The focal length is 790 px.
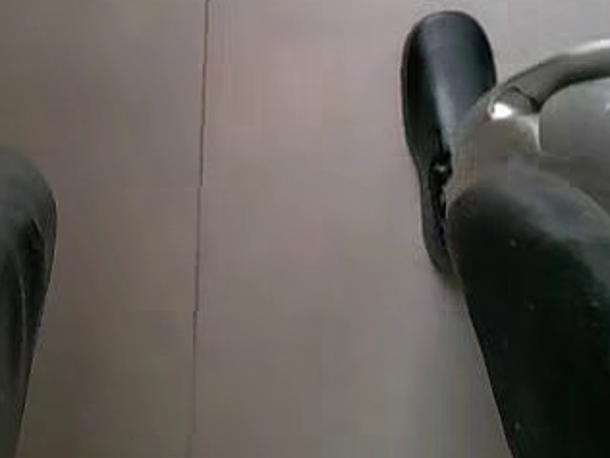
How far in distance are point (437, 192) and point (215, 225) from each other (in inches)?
7.40

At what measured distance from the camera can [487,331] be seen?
9.7cm

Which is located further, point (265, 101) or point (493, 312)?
point (265, 101)

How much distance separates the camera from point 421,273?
2.263 ft

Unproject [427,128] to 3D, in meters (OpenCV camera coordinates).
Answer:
(0.093, -0.079, 0.622)

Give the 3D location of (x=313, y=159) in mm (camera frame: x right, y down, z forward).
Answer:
(6, -60, 670)

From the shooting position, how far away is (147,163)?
67.0 centimetres

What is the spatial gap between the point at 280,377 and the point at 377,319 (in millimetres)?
100

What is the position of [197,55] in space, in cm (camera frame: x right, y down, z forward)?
(-9.1, -14.7, 65.1)

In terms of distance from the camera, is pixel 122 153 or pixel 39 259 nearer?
pixel 39 259

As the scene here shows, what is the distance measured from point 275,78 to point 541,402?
0.59 meters

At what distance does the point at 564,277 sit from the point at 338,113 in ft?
1.94

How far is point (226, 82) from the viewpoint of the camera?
0.66 meters

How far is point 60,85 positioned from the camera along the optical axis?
25.81 inches

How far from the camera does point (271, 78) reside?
65.5 centimetres

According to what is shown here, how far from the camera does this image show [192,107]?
0.66 m

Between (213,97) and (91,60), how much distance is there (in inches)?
4.33

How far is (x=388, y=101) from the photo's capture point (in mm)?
662

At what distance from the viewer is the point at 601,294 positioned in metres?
0.07

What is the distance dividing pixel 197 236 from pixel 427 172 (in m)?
0.20

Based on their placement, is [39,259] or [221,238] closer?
[39,259]
